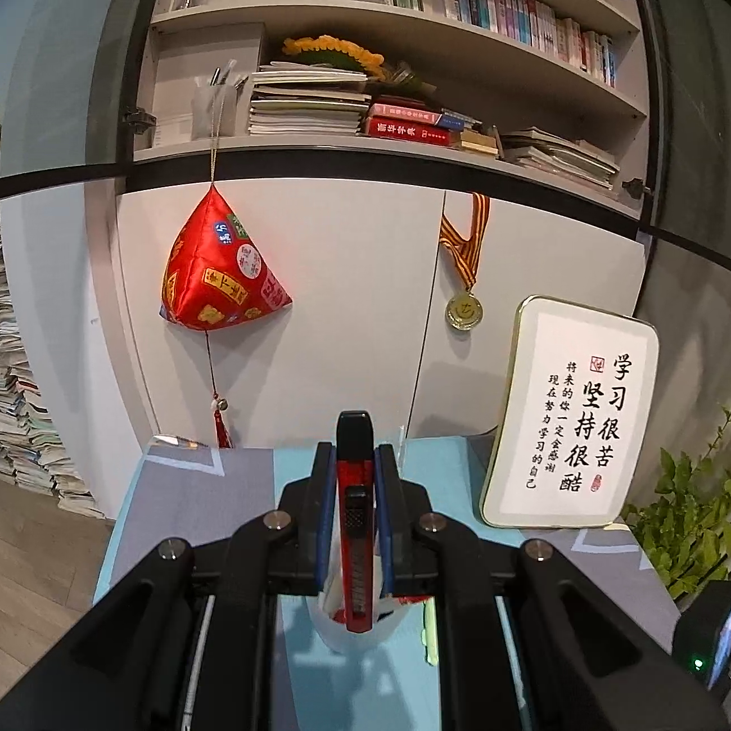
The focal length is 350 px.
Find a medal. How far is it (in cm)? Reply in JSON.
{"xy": [465, 310], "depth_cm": 55.8}
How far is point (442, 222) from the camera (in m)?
0.490
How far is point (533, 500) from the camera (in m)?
0.311
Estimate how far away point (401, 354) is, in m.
0.602
